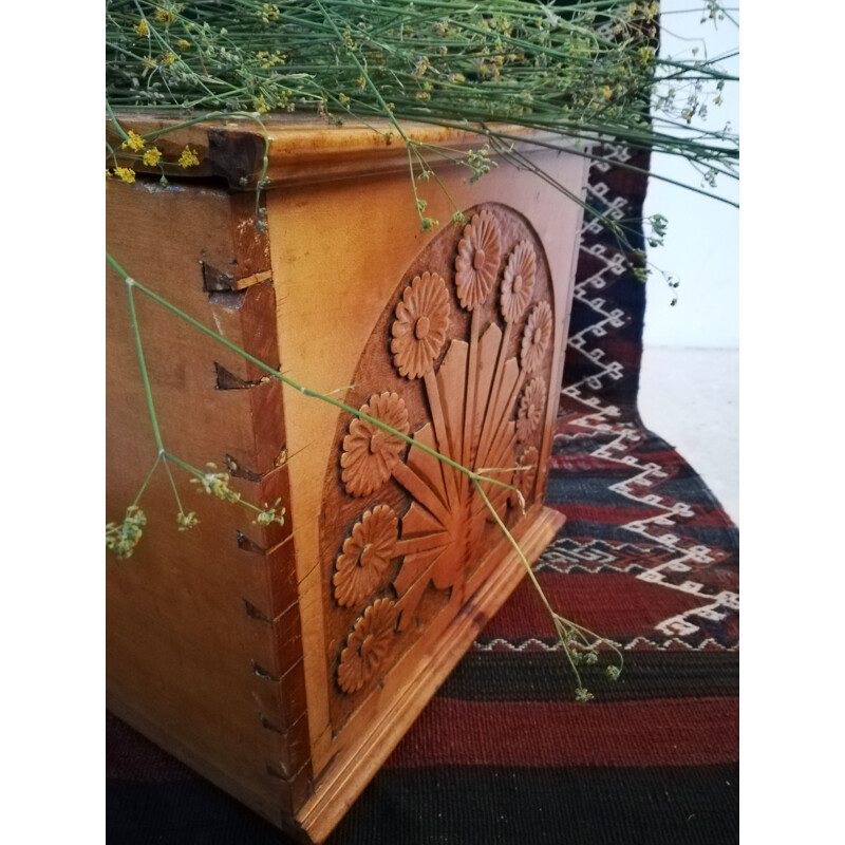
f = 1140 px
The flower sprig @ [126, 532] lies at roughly 56.2 cm from the camera.
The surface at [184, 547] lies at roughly 74.0 cm from the camera.
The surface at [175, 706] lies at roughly 83.0 cm from the camera.
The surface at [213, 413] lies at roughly 67.8 cm from the camera.
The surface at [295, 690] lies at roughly 76.0 cm from the camera.
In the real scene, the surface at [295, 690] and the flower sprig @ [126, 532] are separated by 24.1 cm, point to point.
